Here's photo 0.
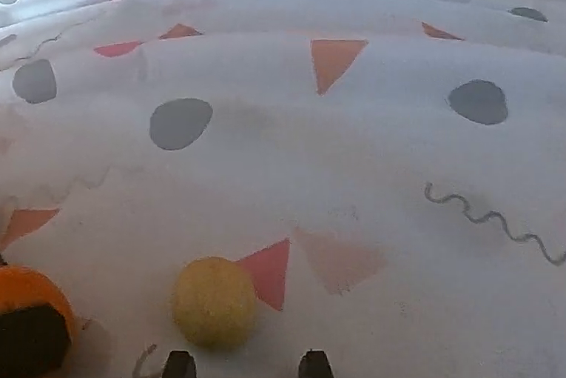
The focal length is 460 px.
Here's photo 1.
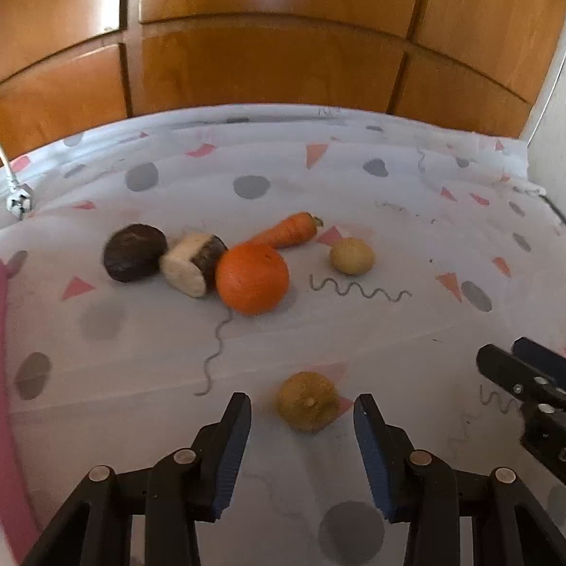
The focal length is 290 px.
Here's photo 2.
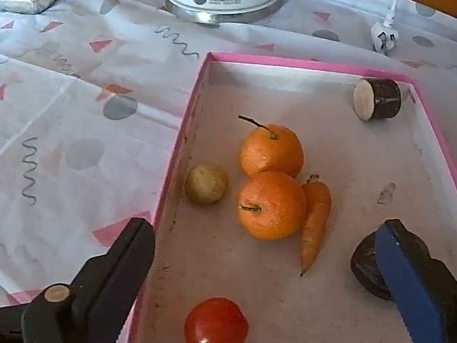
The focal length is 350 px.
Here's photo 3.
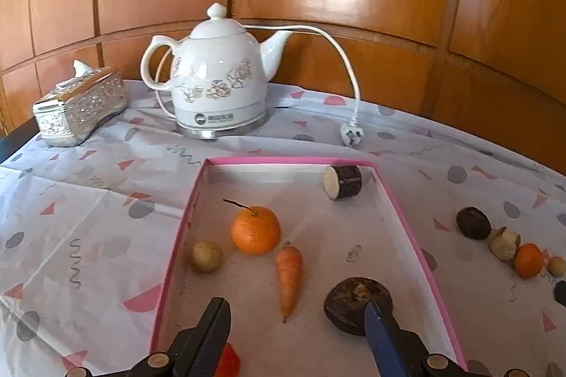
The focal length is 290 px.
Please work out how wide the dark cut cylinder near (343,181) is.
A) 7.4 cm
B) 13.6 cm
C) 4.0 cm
C

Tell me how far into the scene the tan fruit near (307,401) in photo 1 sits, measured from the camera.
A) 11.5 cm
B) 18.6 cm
A

